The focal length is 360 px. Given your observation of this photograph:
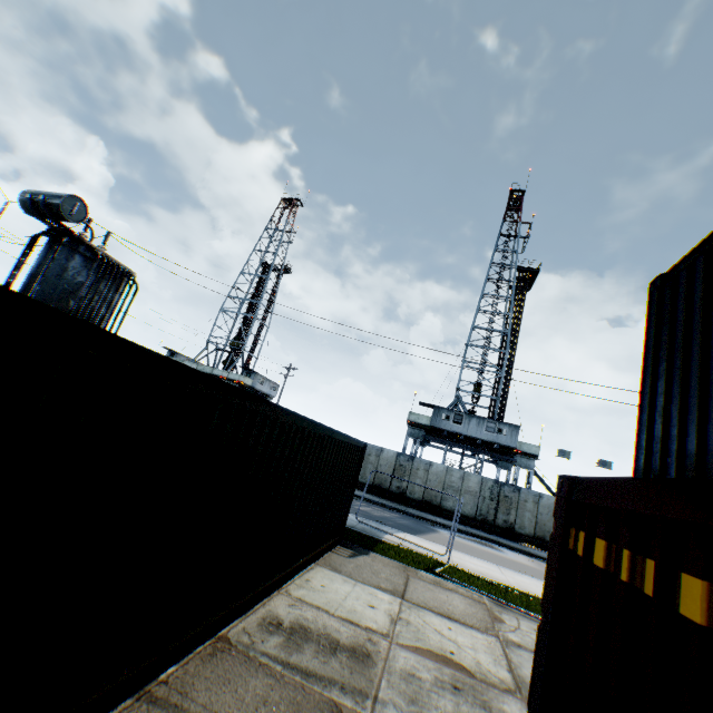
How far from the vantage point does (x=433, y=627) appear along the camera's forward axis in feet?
22.1

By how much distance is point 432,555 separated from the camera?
39.8 feet

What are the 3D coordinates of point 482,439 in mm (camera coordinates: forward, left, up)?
(28875, -10242, -6722)

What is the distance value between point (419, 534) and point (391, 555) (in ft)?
22.3

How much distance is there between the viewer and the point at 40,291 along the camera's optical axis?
1050 centimetres

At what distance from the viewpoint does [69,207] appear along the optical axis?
10.4 metres

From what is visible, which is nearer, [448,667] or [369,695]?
[369,695]

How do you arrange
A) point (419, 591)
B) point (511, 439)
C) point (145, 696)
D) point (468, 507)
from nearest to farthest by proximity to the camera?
point (145, 696) < point (419, 591) < point (468, 507) < point (511, 439)

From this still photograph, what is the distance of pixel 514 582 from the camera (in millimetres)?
12164

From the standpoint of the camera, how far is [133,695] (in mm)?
3346

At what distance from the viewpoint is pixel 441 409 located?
30.3 meters

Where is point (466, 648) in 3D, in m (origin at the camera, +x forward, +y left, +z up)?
(6.26, -1.93, -5.13)

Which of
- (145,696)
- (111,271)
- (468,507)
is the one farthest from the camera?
(468,507)

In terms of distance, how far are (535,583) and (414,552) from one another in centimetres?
484

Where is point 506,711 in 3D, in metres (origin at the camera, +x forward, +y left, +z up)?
(4.80, -2.02, -4.78)

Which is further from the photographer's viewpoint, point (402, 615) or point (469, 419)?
point (469, 419)

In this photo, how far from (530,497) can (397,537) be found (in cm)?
1513

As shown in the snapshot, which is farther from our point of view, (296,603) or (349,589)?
(349,589)

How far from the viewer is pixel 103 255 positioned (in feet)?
37.6

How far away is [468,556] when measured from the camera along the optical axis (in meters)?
14.2

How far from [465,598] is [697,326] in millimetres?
8228

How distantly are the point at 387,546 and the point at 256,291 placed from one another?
47.2m

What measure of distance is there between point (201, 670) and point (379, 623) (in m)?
3.38
